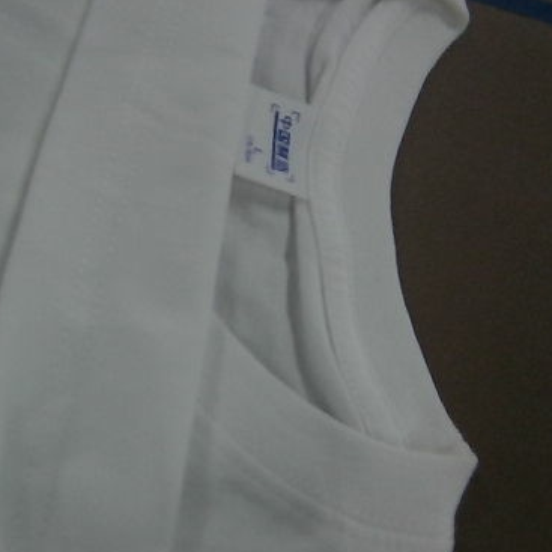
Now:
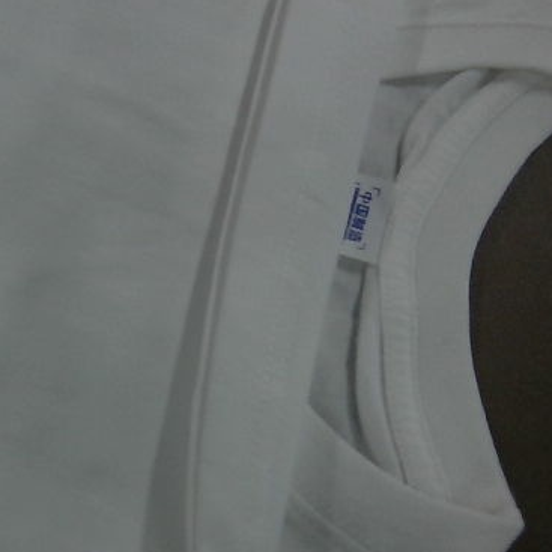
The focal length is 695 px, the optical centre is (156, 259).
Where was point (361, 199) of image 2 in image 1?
[282, 124]
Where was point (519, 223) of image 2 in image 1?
[423, 149]
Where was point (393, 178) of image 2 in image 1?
[306, 100]
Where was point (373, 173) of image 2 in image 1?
[287, 94]
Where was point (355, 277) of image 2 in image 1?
[283, 213]
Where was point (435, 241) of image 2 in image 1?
[356, 171]
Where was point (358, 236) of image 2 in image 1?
[285, 166]
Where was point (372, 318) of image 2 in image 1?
[308, 259]
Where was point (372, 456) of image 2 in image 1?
[329, 412]
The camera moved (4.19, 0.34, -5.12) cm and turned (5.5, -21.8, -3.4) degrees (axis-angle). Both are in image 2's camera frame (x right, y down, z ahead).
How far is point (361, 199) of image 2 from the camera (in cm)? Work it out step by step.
In image 1: (282, 124)
Lens distortion: small
Without the rotation = (282, 124) rotated by (-5.5, 21.8, 3.4) degrees = (595, 194)
Parallax in x = 595 - 361 = 234 px
Pixels from centre = 595 - 156 = 439 px
Depth = (focal length * move right - pixels from centre * move ahead) / parallax = (695 * 4.19 - 439 * (-5.12)) / 234 = (2912.05 - (-2247.68)) / 234 = 5159.73 / 234 = 22.1 cm
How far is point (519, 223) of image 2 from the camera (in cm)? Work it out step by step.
In image 1: (423, 149)
Lens distortion: small
Without the rotation = (423, 149) rotated by (-5.5, 21.8, 3.4) degrees = (800, 226)
Parallax in x = 800 - 519 = 281 px
Pixels from centre = 800 - 156 = 644 px
Depth = (focal length * move right - pixels from centre * move ahead) / parallax = (695 * 4.19 - 644 * (-5.12)) / 281 = (2912.05 - (-3297.28)) / 281 = 6209.33 / 281 = 22.1 cm
